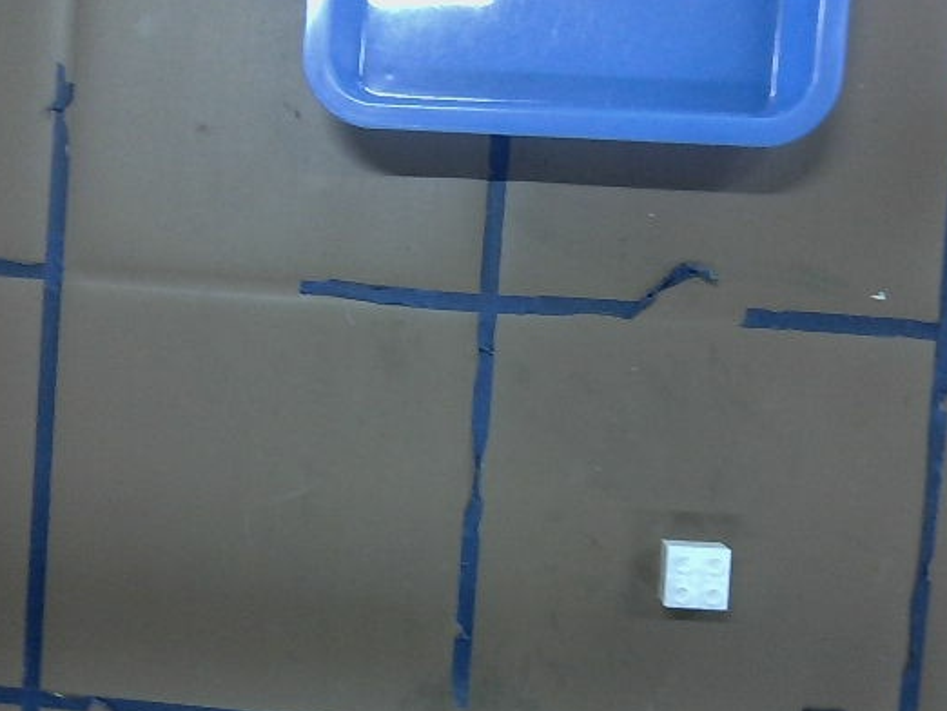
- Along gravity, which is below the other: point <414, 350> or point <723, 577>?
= point <414, 350>
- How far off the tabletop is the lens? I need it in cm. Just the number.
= 45.1
